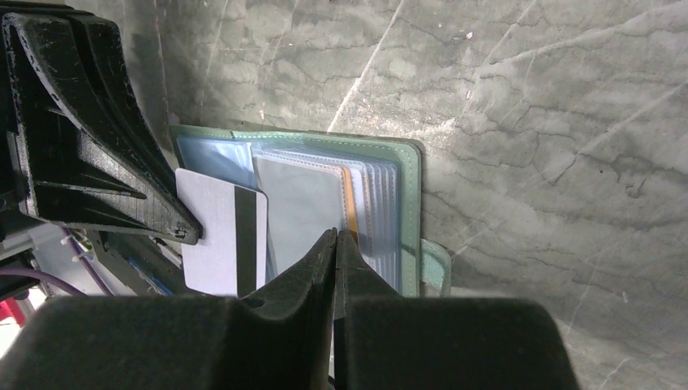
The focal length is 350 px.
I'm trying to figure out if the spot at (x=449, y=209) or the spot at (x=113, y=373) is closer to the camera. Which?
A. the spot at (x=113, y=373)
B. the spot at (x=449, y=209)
A. the spot at (x=113, y=373)
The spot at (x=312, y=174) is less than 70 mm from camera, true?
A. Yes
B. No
B. No
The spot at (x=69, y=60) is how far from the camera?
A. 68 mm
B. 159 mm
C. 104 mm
B. 159 mm
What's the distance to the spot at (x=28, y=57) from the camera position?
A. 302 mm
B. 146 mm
B. 146 mm
